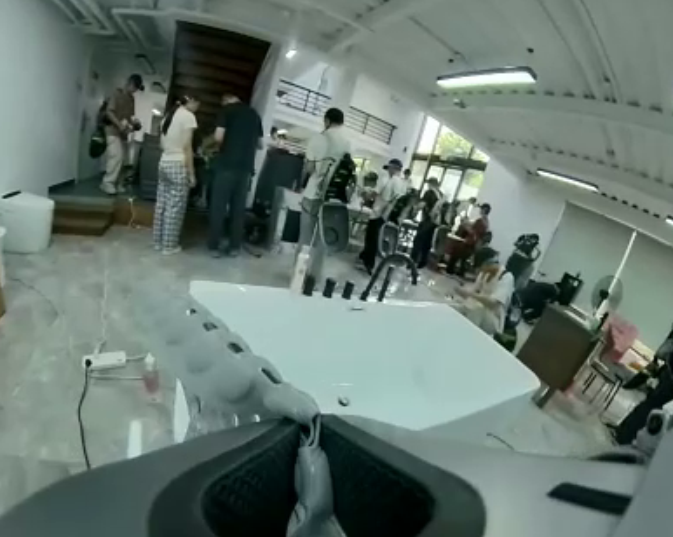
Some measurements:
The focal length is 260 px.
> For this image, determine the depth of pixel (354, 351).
1.23m
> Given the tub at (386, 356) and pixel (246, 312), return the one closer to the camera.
pixel (246, 312)
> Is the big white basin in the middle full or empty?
It looks empty.
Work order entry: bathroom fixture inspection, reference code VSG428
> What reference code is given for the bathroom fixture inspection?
VSG428
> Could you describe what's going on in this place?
A large, bright indoor space with a high white ceiling has many people standing and working in the background. In the foreground is a big white tub with dark fittings along its far edge, and a power strip lies on the shiny floor to the left.
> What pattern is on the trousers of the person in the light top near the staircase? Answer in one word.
Checkered
